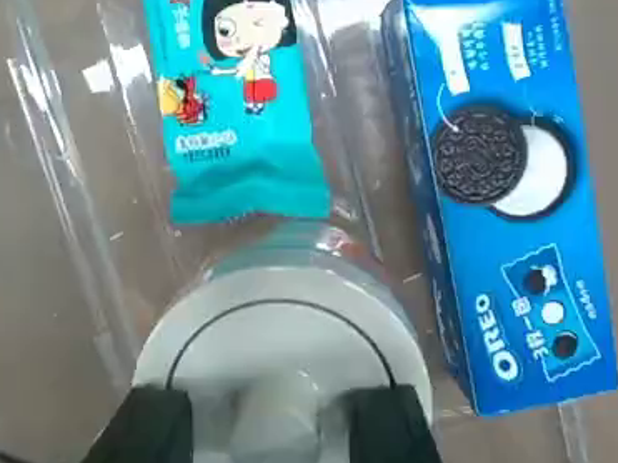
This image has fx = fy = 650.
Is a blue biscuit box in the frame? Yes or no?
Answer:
Yes
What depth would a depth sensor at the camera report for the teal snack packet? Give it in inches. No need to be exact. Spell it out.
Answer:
Eight inches
